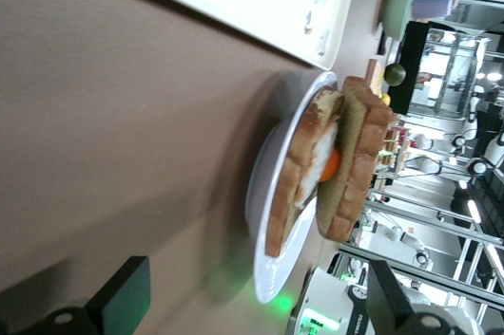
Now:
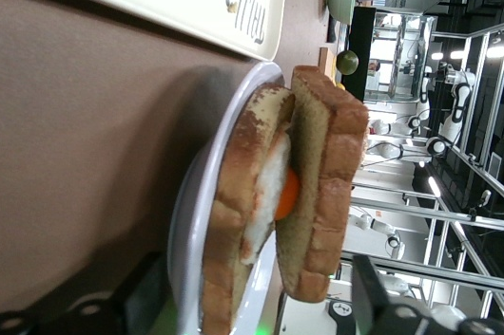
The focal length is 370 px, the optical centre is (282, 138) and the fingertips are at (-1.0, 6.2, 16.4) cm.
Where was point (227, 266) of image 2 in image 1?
[286, 203]
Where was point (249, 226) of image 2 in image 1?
[304, 178]
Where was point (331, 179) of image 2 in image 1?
[362, 154]
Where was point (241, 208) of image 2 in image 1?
[301, 163]
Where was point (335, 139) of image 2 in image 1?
[367, 127]
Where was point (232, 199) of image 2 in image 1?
[297, 157]
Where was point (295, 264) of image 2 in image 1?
[330, 213]
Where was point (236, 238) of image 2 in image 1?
[295, 184]
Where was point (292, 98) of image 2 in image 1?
[342, 98]
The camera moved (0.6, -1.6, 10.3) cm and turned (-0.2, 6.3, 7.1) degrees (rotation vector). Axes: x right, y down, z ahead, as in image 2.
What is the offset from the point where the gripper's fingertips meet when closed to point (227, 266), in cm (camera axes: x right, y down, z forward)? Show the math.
Same point in image 1: (286, 203)
Lens distortion: small
Corrected for the turn = (286, 203) rotated by (0.2, -6.3, -7.1) degrees = (253, 203)
Shift in y = 203 - 266 = -63 px
Pixels from centre = 203 - 138 = 65 px
Depth = (focal length * move down - pixels from centre * move ahead) / shift = (370 * (-1.6) - 65 * 10.3) / (-63) = (-592 - 669.5) / (-63) = -1261.5 / (-63) = 20.0 cm
Right of the camera = (x - centre x) * depth / focal length = (227 - 282) * 20.0 / 370 = -3.0 cm
Down from the camera = (y - centre y) * depth / focal length = (266 - 138) * 20.0 / 370 = 6.9 cm
Offset = (right, down, depth) - fingertips = (-3.0, 6.9, 20.0) - (-1.0, 6.2, 16.4) = (-2.0, 0.7, 3.6) cm
Would closing now pinch that exact spot? no
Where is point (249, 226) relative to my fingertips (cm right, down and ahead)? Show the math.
Same point in image 1: (304, 178)
Lens distortion: small
Corrected for the turn = (304, 178) rotated by (0.2, -6.3, -7.1) degrees = (268, 176)
Shift in y = 176 - 226 = -50 px
Pixels from centre = 176 - 138 = 38 px
Depth = (focal length * move down - pixels from centre * move ahead) / shift = (370 * (-1.6) - 38 * 10.3) / (-50) = (-592 - 391.4) / (-50) = -983.4 / (-50) = 19.7 cm
Right of the camera = (x - centre x) * depth / focal length = (249 - 282) * 19.7 / 370 = -1.8 cm
Down from the camera = (y - centre y) * depth / focal length = (226 - 138) * 19.7 / 370 = 4.7 cm
Offset = (right, down, depth) - fingertips = (-1.8, 4.7, 19.7) - (-1.0, 6.2, 16.4) = (-0.8, -1.5, 3.3) cm
Would closing now pinch that exact spot? no
